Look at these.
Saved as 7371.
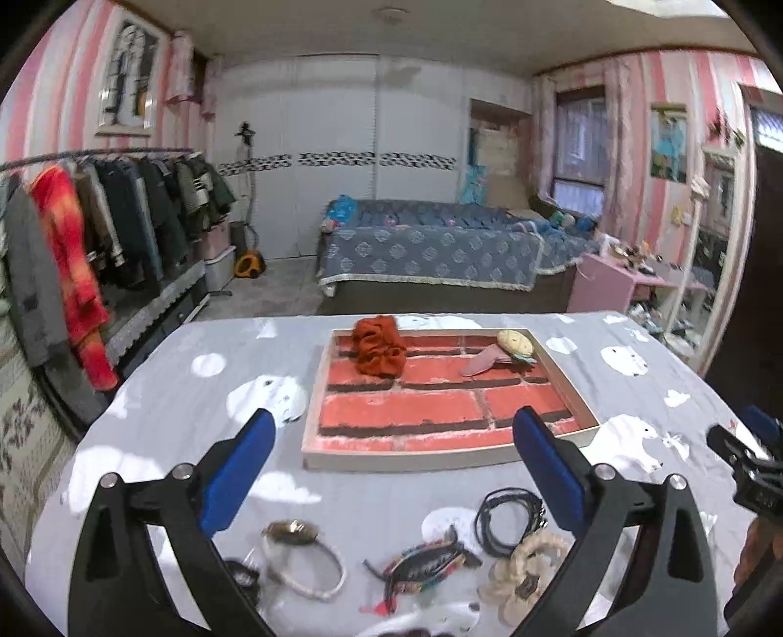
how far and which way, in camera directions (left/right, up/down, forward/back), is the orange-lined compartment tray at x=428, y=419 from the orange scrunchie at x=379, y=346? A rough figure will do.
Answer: Right by 0.06 m; down by 0.08 m; back by 0.08 m.
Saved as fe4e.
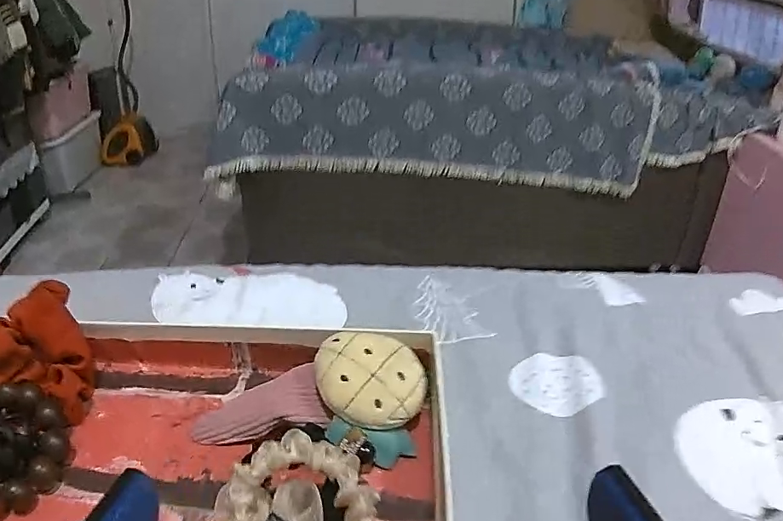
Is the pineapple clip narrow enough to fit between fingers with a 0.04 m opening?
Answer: No.
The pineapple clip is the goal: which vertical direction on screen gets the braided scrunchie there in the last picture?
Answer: Up.
